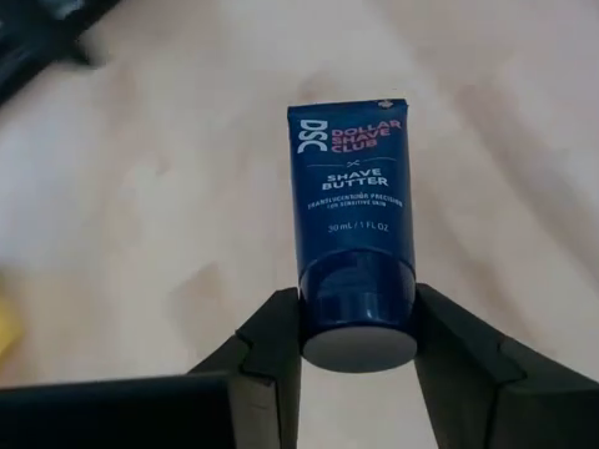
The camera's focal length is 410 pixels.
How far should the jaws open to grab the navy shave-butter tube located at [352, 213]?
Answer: 0.031 meters
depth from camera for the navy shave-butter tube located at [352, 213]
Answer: 0.107 meters
